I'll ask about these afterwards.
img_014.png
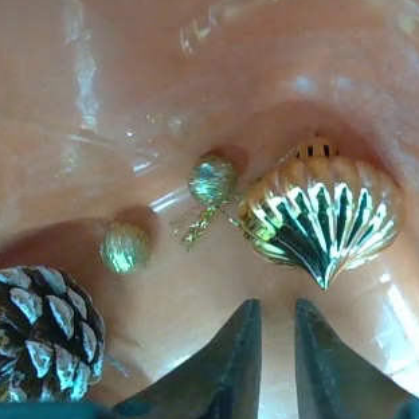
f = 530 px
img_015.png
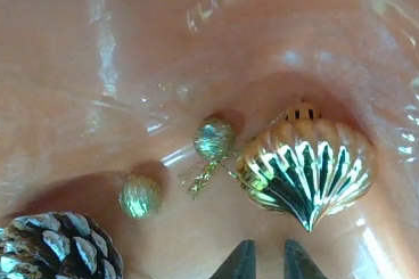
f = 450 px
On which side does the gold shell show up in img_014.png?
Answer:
Right
